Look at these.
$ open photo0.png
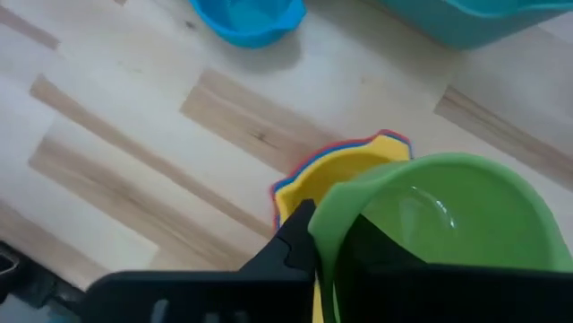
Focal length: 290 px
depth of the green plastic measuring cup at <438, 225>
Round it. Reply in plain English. The estimated depth of the green plastic measuring cup at <438, 225> from the camera is 13 cm.
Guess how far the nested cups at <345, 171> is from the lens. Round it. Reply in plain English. The camera sees the nested cups at <345, 171> at a depth of 15 cm.
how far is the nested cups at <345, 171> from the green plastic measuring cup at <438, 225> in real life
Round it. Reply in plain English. In the real scene, the green plastic measuring cup at <438, 225> and the nested cups at <345, 171> are separated by 5 cm, point to point.
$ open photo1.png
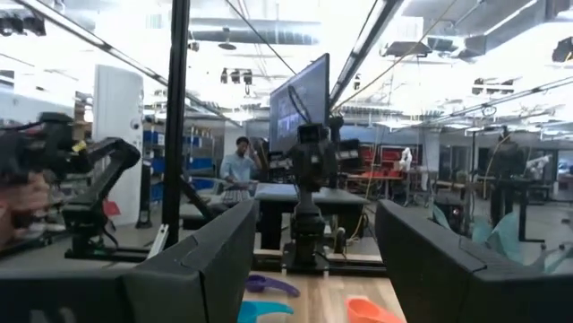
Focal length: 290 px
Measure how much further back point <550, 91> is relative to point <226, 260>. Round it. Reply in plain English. Behind point <226, 260>, at a greater camera distance, sits point <550, 91>, by 389 cm.
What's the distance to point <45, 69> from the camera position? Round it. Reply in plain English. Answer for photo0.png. The camera sees point <45, 69> at a depth of 21 cm.
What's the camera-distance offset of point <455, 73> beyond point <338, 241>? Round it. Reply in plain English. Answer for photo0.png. The depth of point <455, 73> exceeds that of point <338, 241> by 12 cm.
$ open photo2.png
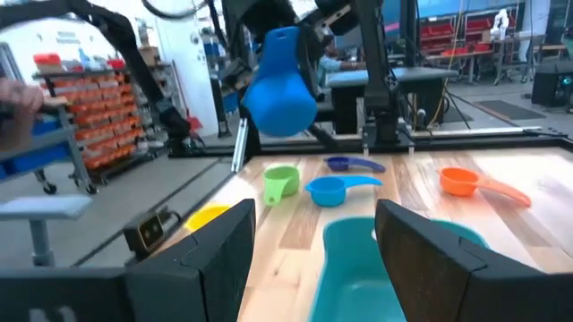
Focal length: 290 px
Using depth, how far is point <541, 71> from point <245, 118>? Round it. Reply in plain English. The real-world distance between point <541, 71> and point <245, 118> is approximately 405 cm.
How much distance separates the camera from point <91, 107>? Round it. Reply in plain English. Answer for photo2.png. Measured from the camera, point <91, 107> is 311 cm away.
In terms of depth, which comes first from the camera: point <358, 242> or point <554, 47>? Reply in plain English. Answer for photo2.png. Of point <358, 242> and point <554, 47>, the camera is closer to point <358, 242>.
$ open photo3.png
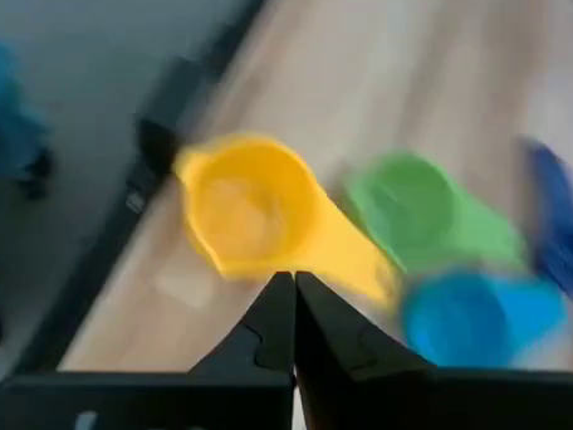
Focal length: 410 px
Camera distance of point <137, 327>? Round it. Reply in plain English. The picture puts point <137, 327> at a depth of 22 cm.
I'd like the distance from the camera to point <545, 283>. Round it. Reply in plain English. In camera coordinates, point <545, 283> has a depth of 30 cm.
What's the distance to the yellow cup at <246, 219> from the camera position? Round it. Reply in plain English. In camera coordinates, the yellow cup at <246, 219> has a depth of 25 cm.
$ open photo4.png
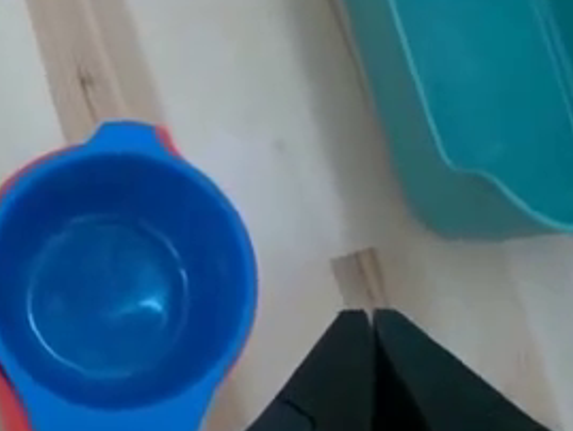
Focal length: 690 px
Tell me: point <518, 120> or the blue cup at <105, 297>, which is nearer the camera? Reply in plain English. Between point <518, 120> and the blue cup at <105, 297>, the one closer to the camera is the blue cup at <105, 297>.
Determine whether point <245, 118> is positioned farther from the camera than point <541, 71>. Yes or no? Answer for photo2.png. No.
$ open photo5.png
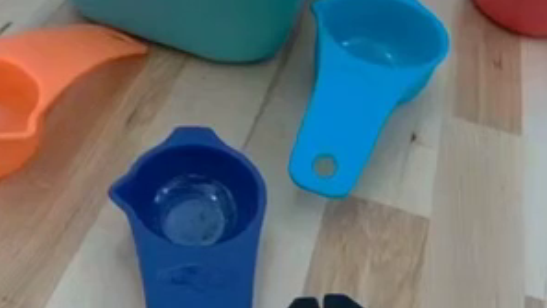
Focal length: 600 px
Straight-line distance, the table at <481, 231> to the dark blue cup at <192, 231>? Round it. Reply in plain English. The actual distance between the table at <481, 231> and the dark blue cup at <192, 231> is close to 13 cm.
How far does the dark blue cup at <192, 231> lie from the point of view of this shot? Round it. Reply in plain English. The picture puts the dark blue cup at <192, 231> at a depth of 23 cm.
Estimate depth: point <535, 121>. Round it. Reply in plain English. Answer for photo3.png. The picture puts point <535, 121> at a depth of 38 cm.
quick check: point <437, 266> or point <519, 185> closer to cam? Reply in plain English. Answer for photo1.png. Point <437, 266> and point <519, 185> differ in depth, and the closer of them is point <437, 266>.
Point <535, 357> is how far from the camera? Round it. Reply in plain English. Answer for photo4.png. The depth of point <535, 357> is 31 cm.
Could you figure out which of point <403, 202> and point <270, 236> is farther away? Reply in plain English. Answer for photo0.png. Between point <403, 202> and point <270, 236>, the greater distance from the camera belongs to point <270, 236>.
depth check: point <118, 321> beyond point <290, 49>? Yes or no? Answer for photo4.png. No.
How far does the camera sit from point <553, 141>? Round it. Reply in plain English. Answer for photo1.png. Seen from the camera, point <553, 141> lies at a depth of 389 cm.
